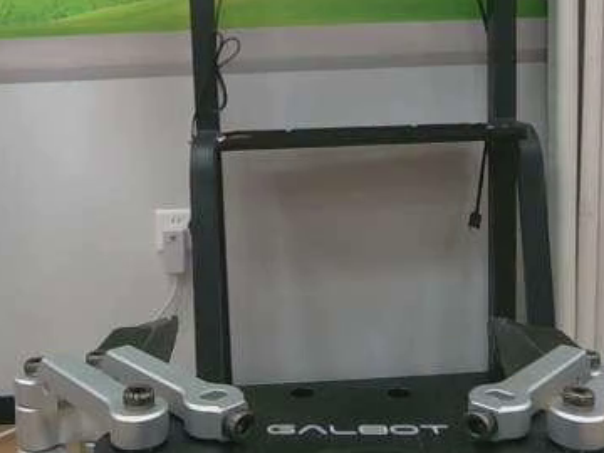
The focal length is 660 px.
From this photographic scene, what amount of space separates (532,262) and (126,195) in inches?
29.54

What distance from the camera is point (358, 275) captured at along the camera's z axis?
1306 millimetres

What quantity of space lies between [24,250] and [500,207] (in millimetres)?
912

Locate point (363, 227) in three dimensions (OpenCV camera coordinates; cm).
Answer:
(11.9, 0.0, 128.6)

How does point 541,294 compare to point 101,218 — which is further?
point 101,218

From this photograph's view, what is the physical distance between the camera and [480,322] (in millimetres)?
1326

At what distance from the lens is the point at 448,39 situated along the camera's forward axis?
3.987 feet

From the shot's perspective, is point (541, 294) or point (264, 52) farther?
point (264, 52)

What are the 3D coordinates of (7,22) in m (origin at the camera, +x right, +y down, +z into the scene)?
(-0.554, -0.384, 1.206)

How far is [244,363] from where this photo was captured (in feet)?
4.385

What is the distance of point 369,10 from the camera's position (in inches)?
47.37

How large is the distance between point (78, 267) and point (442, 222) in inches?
28.38

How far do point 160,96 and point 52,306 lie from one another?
47.3 cm

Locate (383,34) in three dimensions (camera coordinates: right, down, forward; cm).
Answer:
(15.3, -36.2, 121.2)

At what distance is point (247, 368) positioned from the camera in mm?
1338

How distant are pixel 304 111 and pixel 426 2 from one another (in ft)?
1.006

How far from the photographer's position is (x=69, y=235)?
50.83 inches

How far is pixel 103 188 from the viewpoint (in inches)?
50.06

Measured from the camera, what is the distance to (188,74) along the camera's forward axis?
122.3 centimetres

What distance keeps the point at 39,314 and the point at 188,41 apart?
0.620 metres
